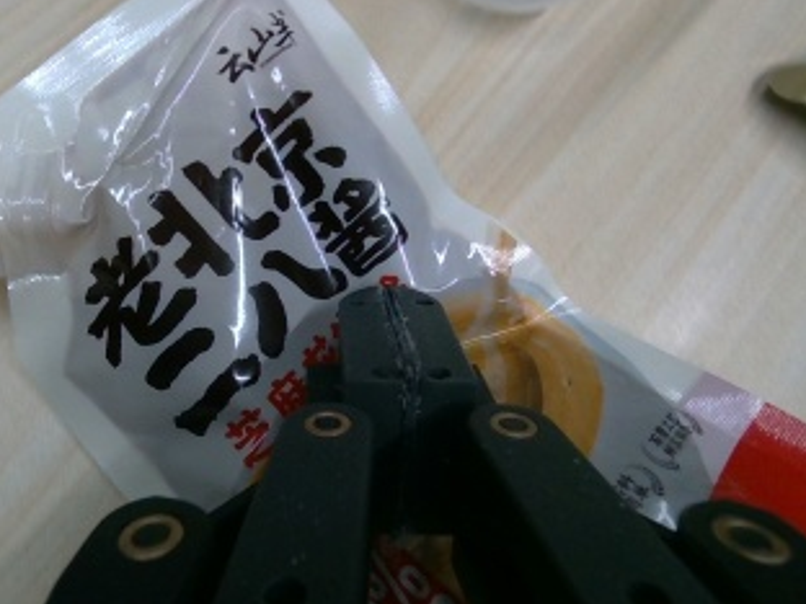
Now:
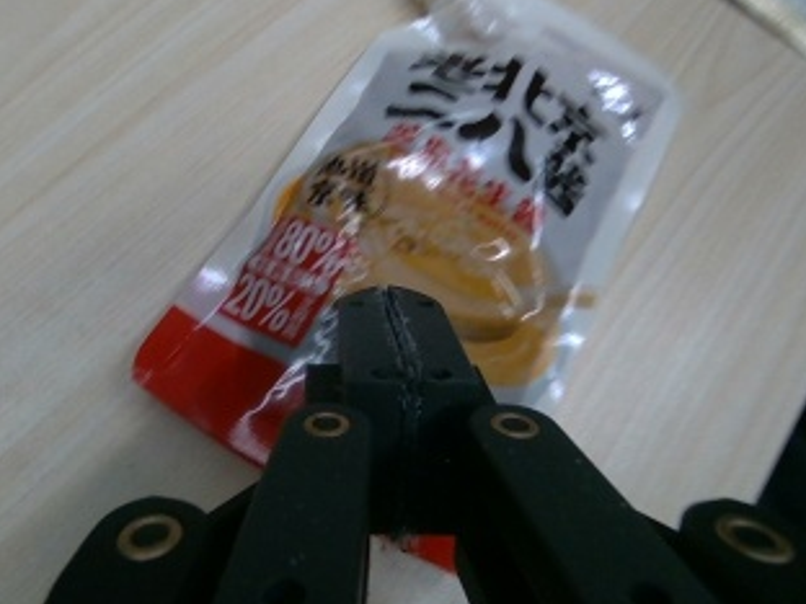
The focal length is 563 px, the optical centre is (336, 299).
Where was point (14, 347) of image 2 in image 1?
out of view
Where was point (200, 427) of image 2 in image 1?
out of view
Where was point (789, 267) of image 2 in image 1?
out of view
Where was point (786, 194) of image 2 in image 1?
out of view
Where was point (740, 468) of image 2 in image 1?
out of view
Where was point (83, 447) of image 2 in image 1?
out of view
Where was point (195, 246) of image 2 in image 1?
out of view
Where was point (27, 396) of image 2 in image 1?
out of view
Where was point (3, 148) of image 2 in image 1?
out of view
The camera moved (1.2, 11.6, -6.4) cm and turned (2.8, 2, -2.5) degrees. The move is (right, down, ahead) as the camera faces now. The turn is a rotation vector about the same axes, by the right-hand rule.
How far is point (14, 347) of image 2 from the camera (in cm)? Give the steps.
Match in image 1: out of view, so can't triangulate
Depth ≈ 13.4 cm
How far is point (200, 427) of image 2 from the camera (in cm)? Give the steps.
Match in image 1: out of view, so can't triangulate
Depth ≈ 12.8 cm
